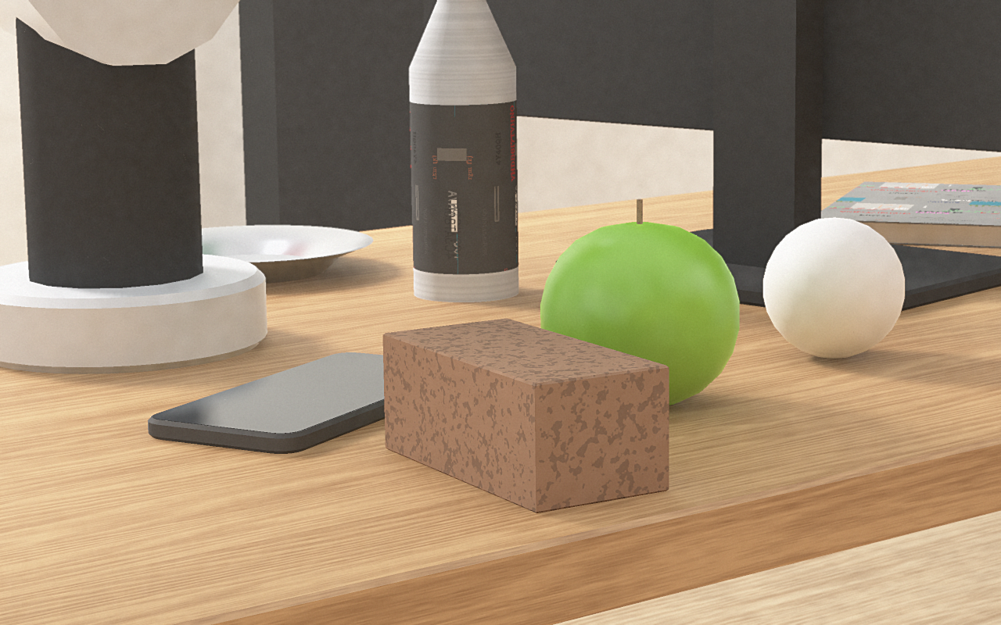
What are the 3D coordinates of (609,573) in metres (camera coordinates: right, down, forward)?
(0.037, 0.089, 0.779)

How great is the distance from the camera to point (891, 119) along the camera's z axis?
120.7 cm

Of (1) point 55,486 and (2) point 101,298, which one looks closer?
(1) point 55,486

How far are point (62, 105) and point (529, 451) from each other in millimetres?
359

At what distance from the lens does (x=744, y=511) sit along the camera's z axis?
81.4cm

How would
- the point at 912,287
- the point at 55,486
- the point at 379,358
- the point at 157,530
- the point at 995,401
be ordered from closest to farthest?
the point at 157,530, the point at 55,486, the point at 995,401, the point at 379,358, the point at 912,287

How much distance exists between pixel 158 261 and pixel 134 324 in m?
0.043

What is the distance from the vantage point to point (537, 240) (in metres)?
1.423

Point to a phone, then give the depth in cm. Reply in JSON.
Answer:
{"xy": [283, 408], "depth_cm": 92.7}

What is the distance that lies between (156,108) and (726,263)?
0.358 metres

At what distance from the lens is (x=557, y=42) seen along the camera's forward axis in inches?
53.53

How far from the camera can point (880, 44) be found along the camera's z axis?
120.5 cm

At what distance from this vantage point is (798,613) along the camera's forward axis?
2945mm

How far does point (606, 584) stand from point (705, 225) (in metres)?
0.720

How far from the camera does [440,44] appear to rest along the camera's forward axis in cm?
119.4

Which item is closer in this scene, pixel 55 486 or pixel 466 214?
pixel 55 486

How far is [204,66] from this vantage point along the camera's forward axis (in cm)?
375.2

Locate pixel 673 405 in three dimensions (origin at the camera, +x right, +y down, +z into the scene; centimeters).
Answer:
(7.3, 3.9, 96.0)
